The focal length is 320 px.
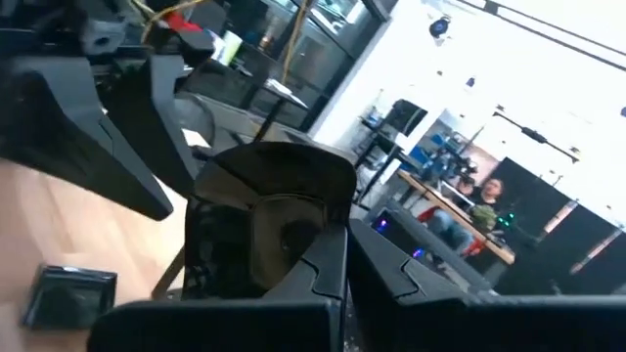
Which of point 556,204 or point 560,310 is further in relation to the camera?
point 556,204

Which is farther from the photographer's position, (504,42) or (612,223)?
(504,42)

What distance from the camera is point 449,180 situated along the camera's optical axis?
11.013ft

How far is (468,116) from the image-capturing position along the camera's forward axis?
4595 millimetres

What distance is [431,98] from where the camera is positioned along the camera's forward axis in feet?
15.832

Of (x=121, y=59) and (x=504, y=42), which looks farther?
(x=504, y=42)

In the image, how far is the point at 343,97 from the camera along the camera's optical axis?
5.067m

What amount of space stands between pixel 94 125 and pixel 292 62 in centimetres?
447.1

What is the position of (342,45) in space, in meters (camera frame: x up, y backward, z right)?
(1.946, -4.717, 0.355)

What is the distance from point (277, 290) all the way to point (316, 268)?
0.012 metres

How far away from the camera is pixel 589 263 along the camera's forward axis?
12.489 feet

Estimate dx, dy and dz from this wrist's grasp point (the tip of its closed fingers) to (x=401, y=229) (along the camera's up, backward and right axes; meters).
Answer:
(-0.466, -2.765, 0.738)

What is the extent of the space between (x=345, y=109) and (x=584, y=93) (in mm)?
3119

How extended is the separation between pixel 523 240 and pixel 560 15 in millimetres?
2463

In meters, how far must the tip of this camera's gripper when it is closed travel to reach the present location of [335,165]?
0.024

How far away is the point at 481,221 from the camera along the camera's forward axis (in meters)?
2.792

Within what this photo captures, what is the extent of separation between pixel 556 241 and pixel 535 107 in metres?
1.764

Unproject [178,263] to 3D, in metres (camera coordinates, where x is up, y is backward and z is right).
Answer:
(-0.087, -0.313, -0.140)

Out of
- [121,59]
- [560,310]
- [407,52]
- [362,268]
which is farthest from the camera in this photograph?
[407,52]

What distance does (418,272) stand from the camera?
0.220 feet

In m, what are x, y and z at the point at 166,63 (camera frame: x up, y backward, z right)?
(0.063, -0.175, -0.085)

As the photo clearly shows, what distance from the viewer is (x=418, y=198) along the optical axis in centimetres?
353.6

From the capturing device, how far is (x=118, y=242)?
0.366m

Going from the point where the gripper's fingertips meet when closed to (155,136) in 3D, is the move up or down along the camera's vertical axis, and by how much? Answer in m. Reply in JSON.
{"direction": "up", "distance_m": 0.040}

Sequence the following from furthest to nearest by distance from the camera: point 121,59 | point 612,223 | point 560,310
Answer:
point 612,223 > point 121,59 > point 560,310

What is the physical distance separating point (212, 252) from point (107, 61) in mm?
118

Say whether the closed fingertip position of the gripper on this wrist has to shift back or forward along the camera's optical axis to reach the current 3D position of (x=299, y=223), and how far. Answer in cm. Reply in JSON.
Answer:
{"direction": "forward", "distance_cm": 2.4}
